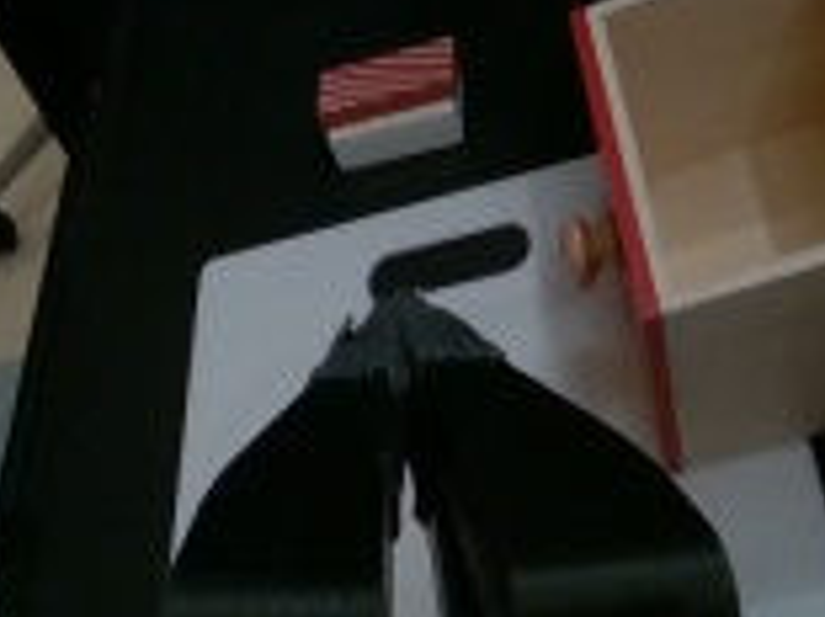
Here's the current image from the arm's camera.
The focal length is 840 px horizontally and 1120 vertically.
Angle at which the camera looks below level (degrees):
55°
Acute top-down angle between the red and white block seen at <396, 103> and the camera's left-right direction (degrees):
2°
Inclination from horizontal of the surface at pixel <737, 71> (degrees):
88°
